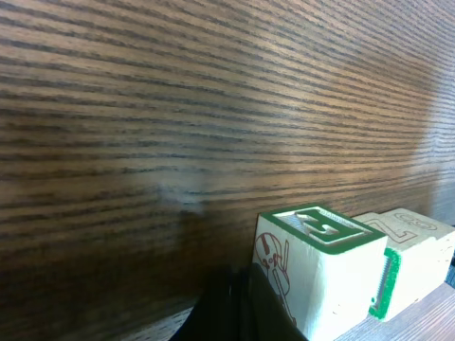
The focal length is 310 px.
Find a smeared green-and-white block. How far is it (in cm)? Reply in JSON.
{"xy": [318, 249], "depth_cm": 7.9}
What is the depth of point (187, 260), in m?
0.086
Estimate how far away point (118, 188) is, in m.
0.069
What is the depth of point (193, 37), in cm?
7.0
